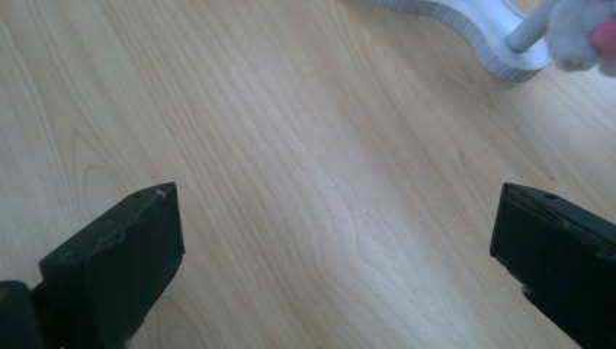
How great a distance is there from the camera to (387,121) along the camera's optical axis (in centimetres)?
24.2

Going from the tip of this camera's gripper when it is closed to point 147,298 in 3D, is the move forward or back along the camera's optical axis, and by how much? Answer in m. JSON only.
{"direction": "back", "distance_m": 0.041}

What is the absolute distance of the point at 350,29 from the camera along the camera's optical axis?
26.6 centimetres

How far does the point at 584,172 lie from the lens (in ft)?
0.80

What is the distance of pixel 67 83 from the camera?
22.9 centimetres

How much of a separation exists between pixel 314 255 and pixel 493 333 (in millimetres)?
125

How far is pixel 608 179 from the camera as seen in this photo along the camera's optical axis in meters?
0.24

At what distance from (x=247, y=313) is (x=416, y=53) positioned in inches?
9.34

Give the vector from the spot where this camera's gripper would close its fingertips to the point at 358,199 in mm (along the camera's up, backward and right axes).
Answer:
(-11, -108, 26)

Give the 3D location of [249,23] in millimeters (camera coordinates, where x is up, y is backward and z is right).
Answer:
(123, -259, -48)

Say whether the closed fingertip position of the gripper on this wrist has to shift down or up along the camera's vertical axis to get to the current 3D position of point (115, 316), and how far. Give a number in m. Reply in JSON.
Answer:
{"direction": "down", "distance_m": 0.021}

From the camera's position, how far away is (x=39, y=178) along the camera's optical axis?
207 millimetres

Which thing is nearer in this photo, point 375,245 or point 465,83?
point 375,245

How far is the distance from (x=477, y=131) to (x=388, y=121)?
0.07m

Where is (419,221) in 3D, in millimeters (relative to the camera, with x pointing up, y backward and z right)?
(-33, -220, 78)

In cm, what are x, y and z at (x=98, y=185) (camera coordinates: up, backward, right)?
(-0.8, -20.9, -13.9)

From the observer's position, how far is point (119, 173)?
0.21 metres

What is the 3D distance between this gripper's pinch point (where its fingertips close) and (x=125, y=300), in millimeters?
69

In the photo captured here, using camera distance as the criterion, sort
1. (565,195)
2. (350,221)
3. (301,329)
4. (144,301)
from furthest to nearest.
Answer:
(565,195) → (350,221) → (301,329) → (144,301)

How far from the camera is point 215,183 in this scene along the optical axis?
21.6 cm

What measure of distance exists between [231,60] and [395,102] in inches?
5.23

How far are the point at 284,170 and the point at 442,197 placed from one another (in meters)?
0.12

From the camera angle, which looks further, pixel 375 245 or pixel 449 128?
pixel 449 128

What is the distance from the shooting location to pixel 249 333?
0.626 feet

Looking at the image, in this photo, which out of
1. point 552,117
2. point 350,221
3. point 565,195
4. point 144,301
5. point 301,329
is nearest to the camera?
point 144,301

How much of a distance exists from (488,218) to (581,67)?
10.9cm

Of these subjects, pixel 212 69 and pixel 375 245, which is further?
pixel 212 69
